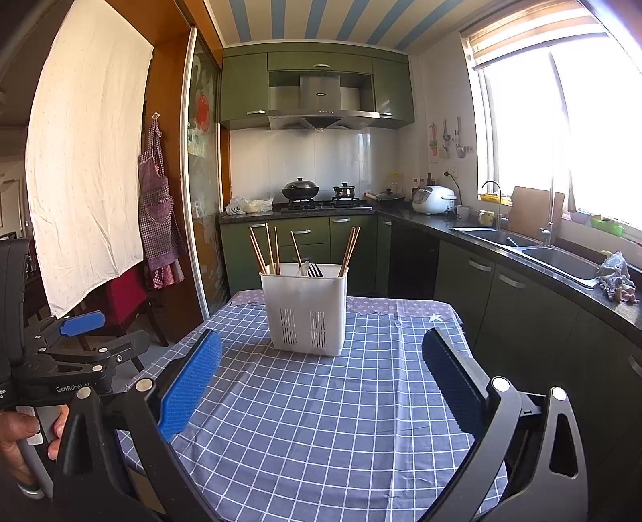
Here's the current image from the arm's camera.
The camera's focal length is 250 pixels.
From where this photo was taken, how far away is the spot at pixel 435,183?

It's 191.1 centimetres away.

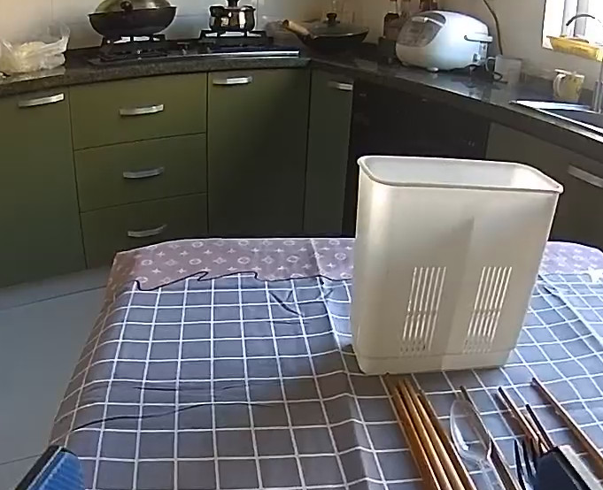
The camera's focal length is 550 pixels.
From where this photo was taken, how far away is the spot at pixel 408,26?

It's 180.8 centimetres away.

